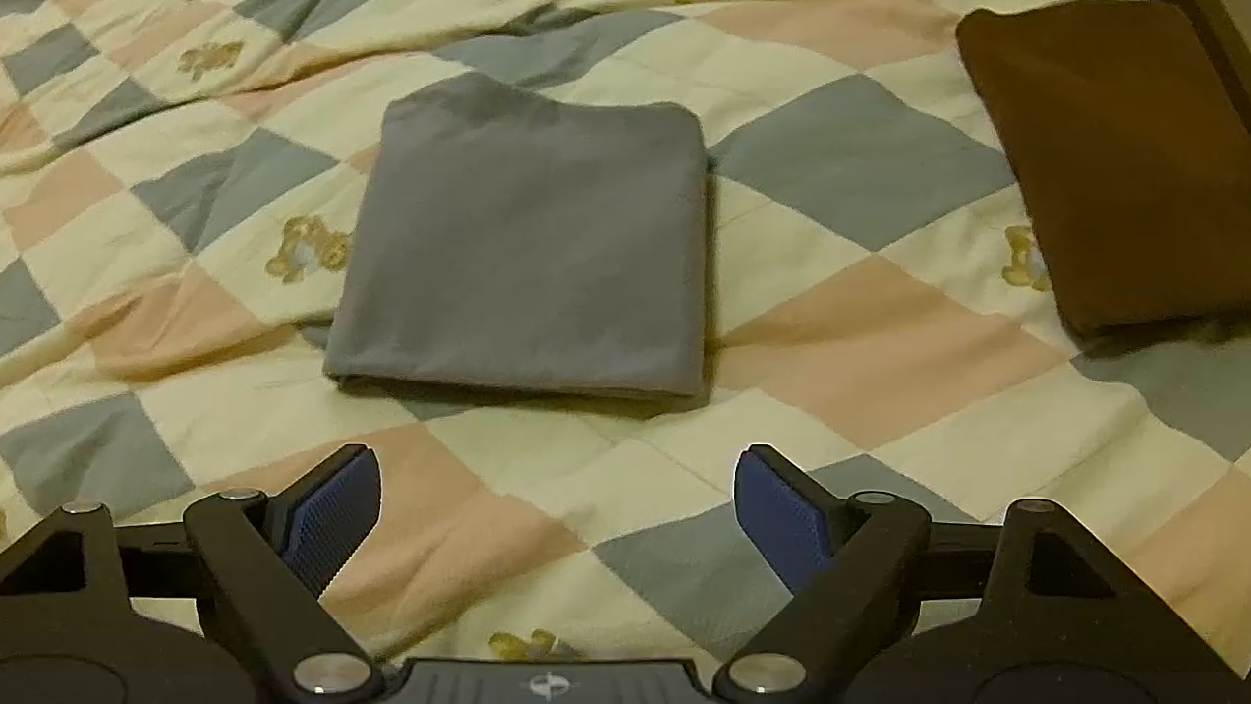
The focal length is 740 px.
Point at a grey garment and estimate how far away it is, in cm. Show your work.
Pixel: (530, 256)
Edges: (355, 225), (713, 251)
Size in the image = sqrt((713 - 355)**2 + (251 - 225)**2) = 359 px
Actual size ~ 21.7 cm
Distance = focal length * actual size / size in the image = 740 * 21.7 / 359 = 44.7 cm
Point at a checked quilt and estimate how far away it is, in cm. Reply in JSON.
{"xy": [901, 334], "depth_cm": 38.5}
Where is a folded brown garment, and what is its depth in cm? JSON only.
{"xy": [1117, 155], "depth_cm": 35.7}
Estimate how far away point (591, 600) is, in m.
0.32
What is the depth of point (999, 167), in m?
0.42
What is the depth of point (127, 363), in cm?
47.9
